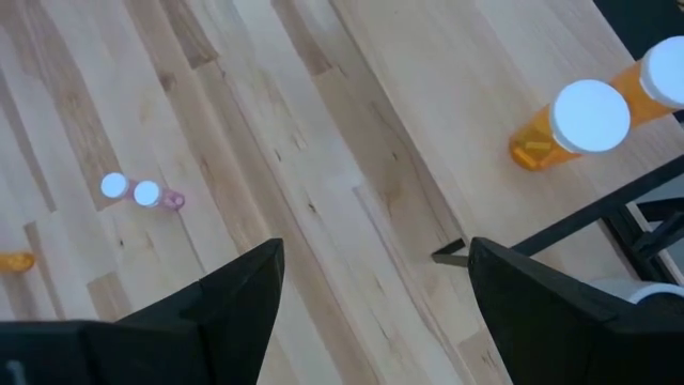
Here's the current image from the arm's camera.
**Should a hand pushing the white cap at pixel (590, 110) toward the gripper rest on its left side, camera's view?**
no

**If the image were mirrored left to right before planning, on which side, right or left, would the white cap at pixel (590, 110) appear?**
left

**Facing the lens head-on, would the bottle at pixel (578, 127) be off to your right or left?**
left

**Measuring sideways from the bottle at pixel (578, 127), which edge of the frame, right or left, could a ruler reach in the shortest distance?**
right

